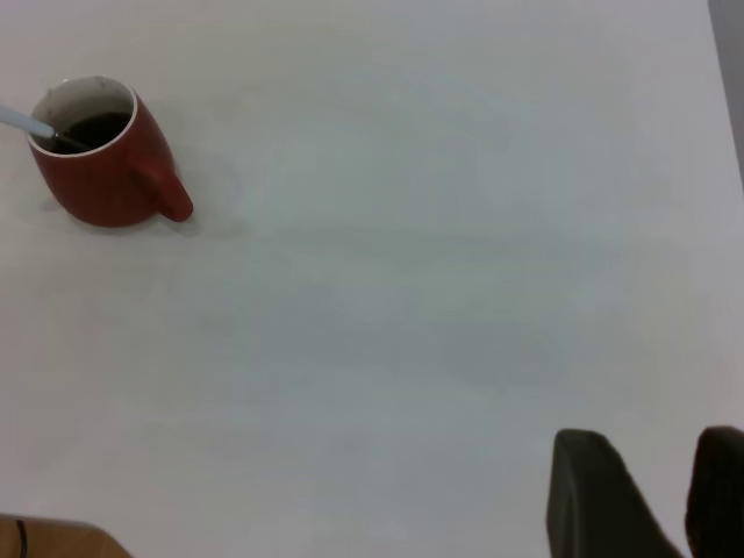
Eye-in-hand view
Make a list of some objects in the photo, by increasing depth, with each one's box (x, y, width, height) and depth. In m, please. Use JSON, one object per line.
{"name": "white spoon", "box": [0, 105, 91, 47], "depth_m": 0.528}
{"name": "red mug", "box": [28, 76, 165, 152], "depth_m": 0.530}

